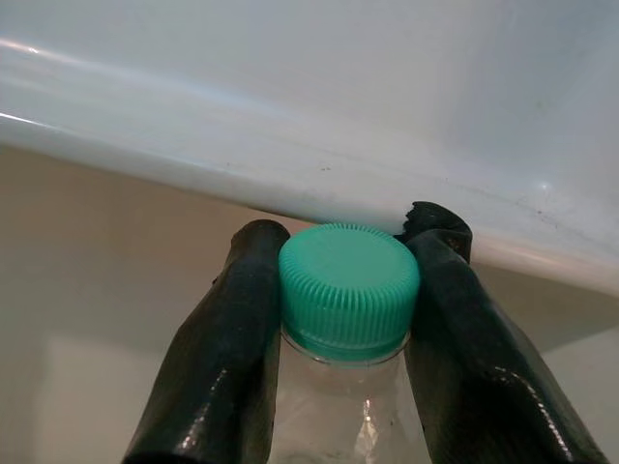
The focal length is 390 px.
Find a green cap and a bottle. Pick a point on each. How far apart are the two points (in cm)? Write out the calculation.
Green cap: at (349, 275), depth ≈ 7.7 cm
Bottle: at (323, 357), depth ≈ 7.6 cm
Difference in the image plane ≈ 1.6 cm
Depth difference = 7.7 - 7.6 = 0.1 cm
Distance = √(difference in the image plane² + depth difference²) = √(1.6² + 0.1²) = 1.6 cm
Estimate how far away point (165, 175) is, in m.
0.084
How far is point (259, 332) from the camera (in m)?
0.062
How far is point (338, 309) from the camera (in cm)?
7.0
